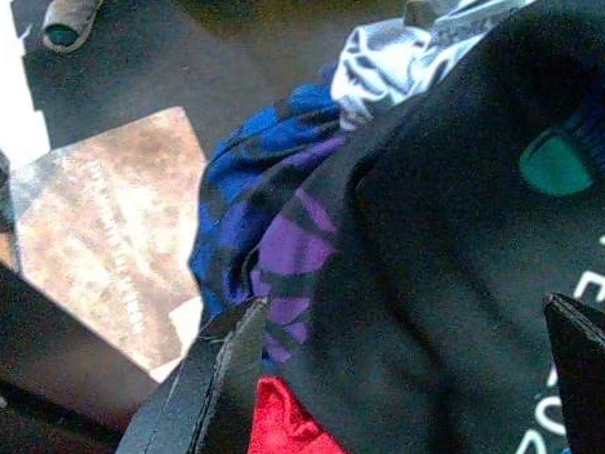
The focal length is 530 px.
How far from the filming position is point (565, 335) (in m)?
0.097

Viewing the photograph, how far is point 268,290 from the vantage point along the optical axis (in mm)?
215

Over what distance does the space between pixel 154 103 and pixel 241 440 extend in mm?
984

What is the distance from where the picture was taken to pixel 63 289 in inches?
32.44

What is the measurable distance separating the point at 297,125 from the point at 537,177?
0.149 metres

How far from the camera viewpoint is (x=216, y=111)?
3.188ft

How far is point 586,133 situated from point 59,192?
0.908 meters

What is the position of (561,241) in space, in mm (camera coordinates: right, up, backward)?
(80, -5, -156)

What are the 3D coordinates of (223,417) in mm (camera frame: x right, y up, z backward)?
(-12, -29, -80)

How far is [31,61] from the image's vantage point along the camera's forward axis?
3.569 ft

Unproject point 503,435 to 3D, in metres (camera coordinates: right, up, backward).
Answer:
(0.060, -0.062, -0.150)

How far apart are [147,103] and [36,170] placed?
22.5 centimetres

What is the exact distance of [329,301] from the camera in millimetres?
195

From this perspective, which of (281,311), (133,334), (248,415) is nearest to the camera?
(248,415)

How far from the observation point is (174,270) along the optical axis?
82.2 cm

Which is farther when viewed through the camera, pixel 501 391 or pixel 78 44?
pixel 78 44

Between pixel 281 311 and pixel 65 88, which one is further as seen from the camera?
pixel 65 88

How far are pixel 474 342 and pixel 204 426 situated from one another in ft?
0.350

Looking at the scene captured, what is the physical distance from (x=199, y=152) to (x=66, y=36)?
41.9cm

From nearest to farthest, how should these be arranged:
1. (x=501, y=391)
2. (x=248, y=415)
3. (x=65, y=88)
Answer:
1. (x=248, y=415)
2. (x=501, y=391)
3. (x=65, y=88)

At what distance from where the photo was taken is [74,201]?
2.964 feet

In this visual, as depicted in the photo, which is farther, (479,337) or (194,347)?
(479,337)

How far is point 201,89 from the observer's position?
3.294ft
